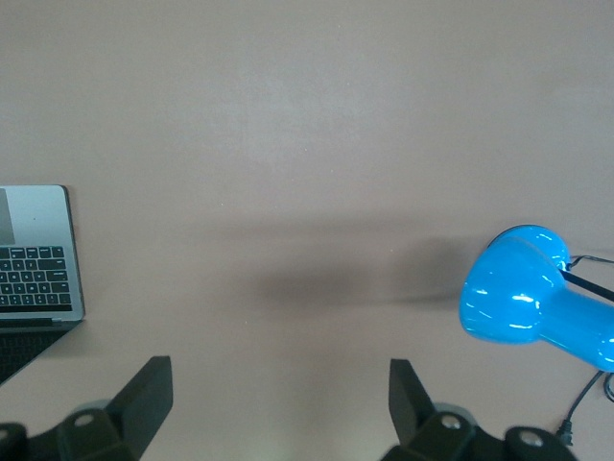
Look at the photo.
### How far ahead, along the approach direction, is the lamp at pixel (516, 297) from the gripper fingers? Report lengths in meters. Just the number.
0.176

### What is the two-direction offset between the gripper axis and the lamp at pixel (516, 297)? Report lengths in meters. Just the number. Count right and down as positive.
[0.205, 0.022]

